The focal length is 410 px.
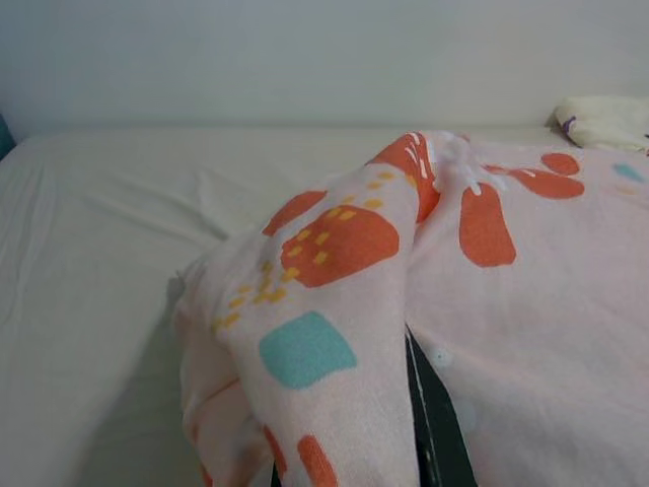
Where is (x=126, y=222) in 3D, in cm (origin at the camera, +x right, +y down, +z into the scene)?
(-29.5, -2.9, 60.1)

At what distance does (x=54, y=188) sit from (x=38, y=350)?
0.310m

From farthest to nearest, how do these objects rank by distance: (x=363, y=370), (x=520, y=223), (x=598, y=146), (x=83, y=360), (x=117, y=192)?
(x=598, y=146), (x=117, y=192), (x=83, y=360), (x=520, y=223), (x=363, y=370)

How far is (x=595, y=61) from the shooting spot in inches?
36.76

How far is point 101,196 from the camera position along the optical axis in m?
0.639

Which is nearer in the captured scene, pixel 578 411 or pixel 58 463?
pixel 578 411

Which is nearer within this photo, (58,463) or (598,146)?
(58,463)

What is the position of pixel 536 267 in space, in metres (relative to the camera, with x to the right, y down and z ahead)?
(0.061, 0.007, 0.121)

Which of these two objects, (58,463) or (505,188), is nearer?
(505,188)

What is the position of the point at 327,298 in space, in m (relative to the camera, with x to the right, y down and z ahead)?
(0.000, 0.011, 0.081)

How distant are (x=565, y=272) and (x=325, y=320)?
8.4 cm

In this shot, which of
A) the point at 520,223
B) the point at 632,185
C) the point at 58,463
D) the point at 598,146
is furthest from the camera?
the point at 598,146

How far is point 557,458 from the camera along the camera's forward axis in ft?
0.284

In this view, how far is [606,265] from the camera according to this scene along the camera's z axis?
0.125 metres

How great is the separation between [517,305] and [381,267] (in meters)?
0.049

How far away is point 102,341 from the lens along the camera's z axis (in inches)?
17.94

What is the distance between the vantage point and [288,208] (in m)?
0.135

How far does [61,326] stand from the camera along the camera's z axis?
46.4cm

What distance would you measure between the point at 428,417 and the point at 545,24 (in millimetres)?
1011

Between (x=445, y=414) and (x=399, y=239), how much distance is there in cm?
3.9

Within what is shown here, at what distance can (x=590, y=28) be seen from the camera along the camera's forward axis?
879 mm

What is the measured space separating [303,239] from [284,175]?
0.647 meters

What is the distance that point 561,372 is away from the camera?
3.93 inches
